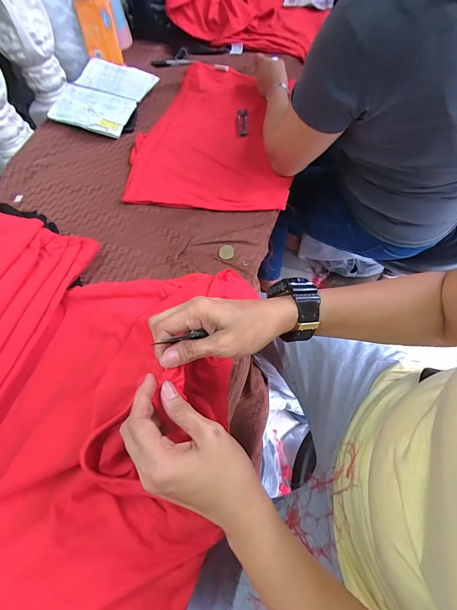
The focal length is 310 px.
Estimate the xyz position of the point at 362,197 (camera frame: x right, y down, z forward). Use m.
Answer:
(0.270, -0.216, 0.617)

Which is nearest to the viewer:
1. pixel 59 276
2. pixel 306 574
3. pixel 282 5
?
pixel 306 574

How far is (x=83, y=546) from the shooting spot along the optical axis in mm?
312

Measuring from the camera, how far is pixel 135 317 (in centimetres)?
49.0

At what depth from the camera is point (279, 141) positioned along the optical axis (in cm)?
56.9

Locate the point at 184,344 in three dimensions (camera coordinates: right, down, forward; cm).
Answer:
(-4.1, 3.8, 28.9)

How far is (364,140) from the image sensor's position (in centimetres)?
50.6

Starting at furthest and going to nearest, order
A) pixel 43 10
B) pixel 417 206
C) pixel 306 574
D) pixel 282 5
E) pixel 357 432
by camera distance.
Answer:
pixel 282 5
pixel 43 10
pixel 417 206
pixel 357 432
pixel 306 574

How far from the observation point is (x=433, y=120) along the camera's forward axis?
0.419 meters

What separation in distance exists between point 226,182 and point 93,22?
0.608 m

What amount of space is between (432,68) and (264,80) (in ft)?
1.549

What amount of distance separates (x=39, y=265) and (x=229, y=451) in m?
0.443

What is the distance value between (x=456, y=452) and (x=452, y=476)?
0.018 m

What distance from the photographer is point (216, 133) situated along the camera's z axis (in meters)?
0.706

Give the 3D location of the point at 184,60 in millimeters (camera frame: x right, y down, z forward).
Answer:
(-121, -669, 837)

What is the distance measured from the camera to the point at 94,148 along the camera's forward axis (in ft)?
2.398

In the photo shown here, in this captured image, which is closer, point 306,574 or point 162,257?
point 306,574

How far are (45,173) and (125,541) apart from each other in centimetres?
73.1

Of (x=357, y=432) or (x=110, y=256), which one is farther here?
(x=110, y=256)

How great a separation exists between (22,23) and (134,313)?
29.17 inches

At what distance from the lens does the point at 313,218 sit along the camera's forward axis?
2.515ft

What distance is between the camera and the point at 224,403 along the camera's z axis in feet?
1.347

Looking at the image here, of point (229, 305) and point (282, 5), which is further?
point (282, 5)
